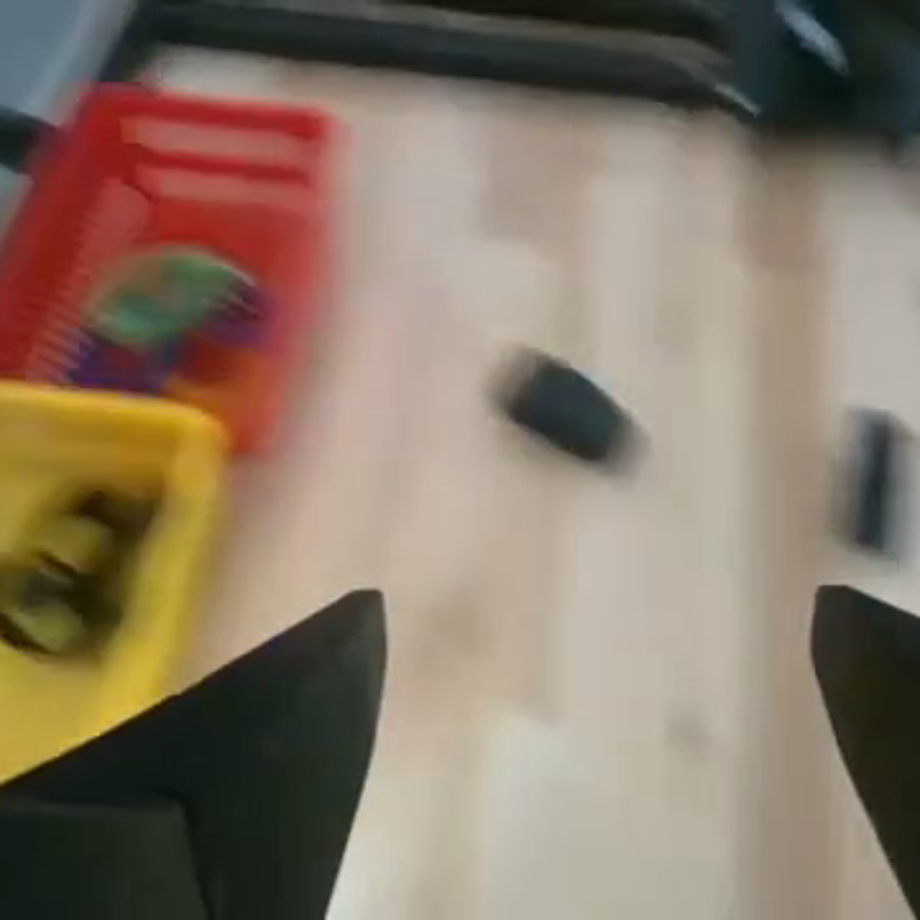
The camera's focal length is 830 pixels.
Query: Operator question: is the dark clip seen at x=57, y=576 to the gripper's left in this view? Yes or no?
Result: yes
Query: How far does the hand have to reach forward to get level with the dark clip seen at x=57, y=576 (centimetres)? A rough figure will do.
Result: 16 centimetres
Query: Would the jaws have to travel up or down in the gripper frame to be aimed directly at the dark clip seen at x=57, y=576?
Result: down
